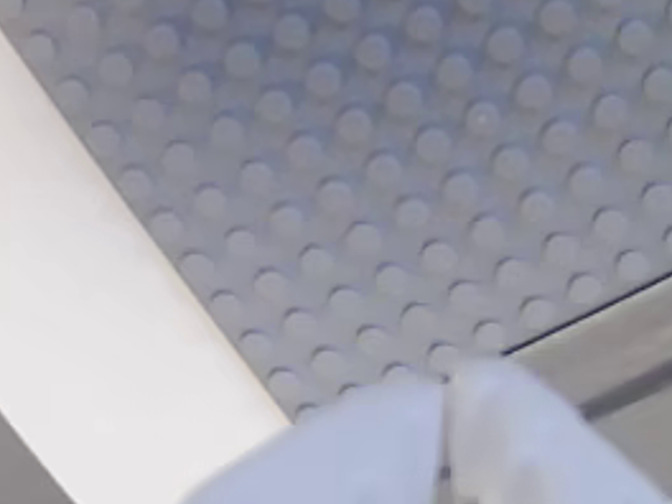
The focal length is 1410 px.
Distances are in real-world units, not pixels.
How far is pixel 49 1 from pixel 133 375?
0.212ft

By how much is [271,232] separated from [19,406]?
5.7cm

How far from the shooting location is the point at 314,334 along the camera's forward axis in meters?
0.216

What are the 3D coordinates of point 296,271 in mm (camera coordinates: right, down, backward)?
(-6, 3, -210)

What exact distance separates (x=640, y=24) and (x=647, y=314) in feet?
0.157

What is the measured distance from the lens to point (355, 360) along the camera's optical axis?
218 mm

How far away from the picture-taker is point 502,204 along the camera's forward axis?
20.3 cm

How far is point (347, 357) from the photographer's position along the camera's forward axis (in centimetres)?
21.8

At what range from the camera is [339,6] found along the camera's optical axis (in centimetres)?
18.7

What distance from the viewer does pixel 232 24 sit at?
191mm

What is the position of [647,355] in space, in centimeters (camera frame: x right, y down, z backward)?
(4.9, 1.7, -21.5)

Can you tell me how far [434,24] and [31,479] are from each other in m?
0.108

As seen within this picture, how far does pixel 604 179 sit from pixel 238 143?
53 millimetres

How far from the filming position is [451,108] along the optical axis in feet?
0.642

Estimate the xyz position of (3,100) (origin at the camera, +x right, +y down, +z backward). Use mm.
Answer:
(-49, -22, -201)

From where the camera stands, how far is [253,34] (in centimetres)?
19.1

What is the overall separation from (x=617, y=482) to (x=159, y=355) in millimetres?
135

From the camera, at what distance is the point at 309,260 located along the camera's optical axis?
0.685ft
